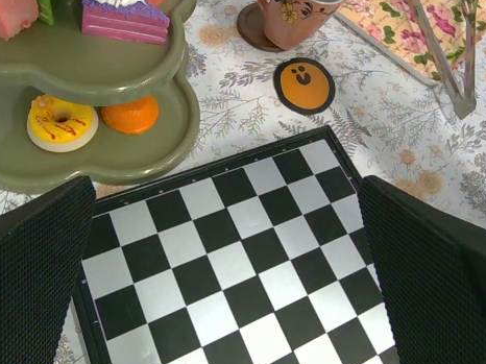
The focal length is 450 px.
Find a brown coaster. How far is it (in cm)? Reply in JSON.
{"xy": [249, 25], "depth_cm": 60.9}
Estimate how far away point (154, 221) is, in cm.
42.5
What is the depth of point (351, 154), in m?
0.537
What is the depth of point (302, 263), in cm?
43.2
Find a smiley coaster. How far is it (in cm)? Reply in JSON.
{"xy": [301, 77], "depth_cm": 58.3}
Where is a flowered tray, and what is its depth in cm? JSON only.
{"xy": [374, 13], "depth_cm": 67.8}
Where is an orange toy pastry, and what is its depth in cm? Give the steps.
Position in the image: (132, 117)
Endpoints: (106, 124), (159, 111)
Size in pixels = sqrt((159 - 106)^2 + (124 - 111)^2) = 55 px
Actual size ≈ 5.8 cm
Distance = focal length * actual size / size in pixels = 450 * 5.8 / 55 = 47.5 cm
